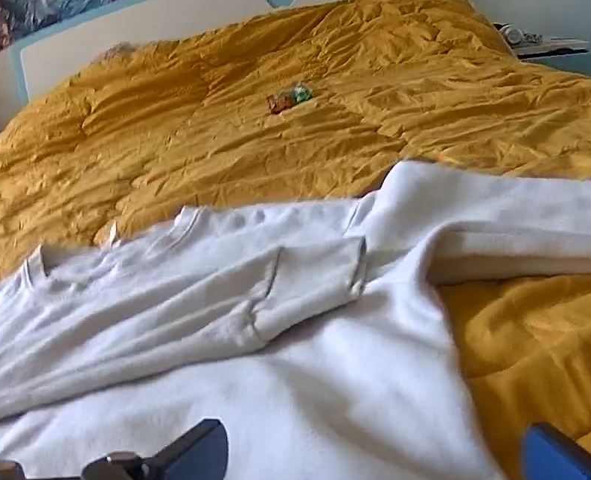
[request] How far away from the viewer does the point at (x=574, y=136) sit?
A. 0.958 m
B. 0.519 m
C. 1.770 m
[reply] B. 0.519 m
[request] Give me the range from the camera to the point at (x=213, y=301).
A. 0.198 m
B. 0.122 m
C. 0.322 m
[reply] C. 0.322 m
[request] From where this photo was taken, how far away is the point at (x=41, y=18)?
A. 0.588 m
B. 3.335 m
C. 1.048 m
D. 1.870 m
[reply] D. 1.870 m
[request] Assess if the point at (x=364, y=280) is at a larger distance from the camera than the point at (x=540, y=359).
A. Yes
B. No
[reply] A. Yes
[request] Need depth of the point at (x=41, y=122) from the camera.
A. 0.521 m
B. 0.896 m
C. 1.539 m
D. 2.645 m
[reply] C. 1.539 m
